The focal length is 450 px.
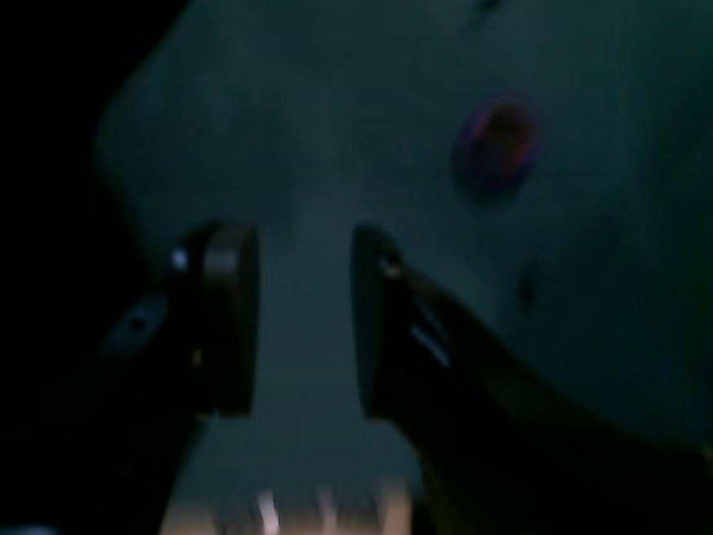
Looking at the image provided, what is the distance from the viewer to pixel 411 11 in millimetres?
328

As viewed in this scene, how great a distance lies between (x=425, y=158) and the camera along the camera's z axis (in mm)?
309

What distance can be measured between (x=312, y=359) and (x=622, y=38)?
0.334 m

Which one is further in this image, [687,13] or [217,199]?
[687,13]

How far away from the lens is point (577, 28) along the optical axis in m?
0.358

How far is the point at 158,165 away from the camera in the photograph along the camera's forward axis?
264 mm

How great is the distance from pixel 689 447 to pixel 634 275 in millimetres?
115

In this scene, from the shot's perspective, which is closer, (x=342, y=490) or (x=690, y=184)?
(x=342, y=490)

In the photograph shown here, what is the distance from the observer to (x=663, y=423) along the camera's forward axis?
0.312 m

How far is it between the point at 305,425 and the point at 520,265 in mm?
172

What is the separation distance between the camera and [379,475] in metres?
0.261

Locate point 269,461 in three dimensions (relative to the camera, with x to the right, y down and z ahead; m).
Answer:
(-0.049, 0.109, 0.246)

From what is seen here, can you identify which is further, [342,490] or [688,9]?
[688,9]

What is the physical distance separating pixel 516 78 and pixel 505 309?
16.7 cm

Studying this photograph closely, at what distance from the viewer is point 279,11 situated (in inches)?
12.00

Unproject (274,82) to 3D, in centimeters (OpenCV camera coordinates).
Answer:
(-5.5, -12.2, 29.4)

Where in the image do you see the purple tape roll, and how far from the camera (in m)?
[496,144], 0.314 m

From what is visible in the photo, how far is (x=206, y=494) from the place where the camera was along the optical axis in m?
0.234
